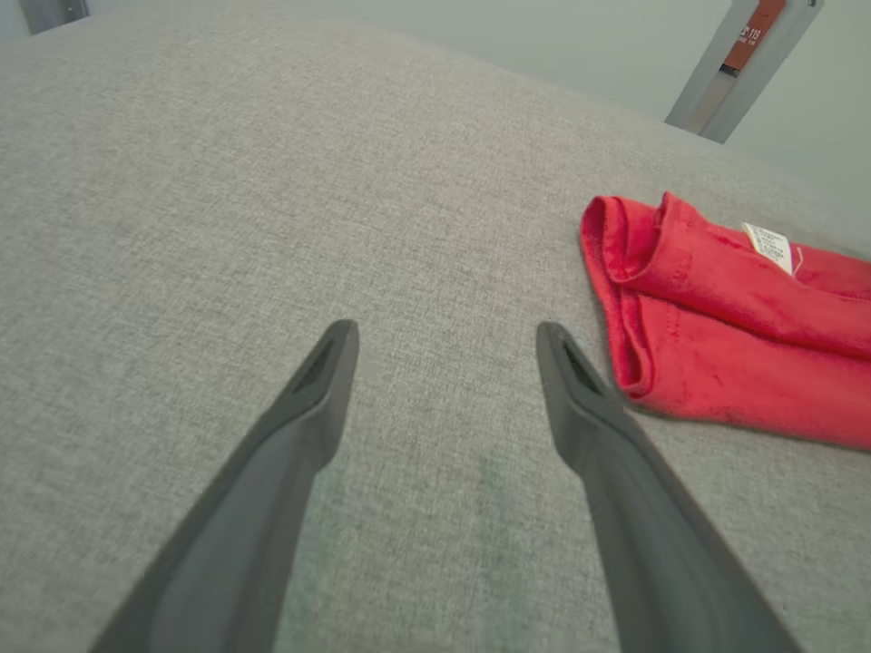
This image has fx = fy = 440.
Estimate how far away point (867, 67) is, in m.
0.54
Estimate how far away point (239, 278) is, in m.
0.16
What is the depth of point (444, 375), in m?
0.15
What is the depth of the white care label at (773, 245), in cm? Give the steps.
True size ~ 3.0 cm
Opposite edges: (743, 225), (791, 258)
Size in pixels = sqrt((791 - 743)**2 + (258 - 225)**2) = 58 px
Distance = focal length * true size / size in pixels = 440 * 3.0 / 58 = 22.8 cm
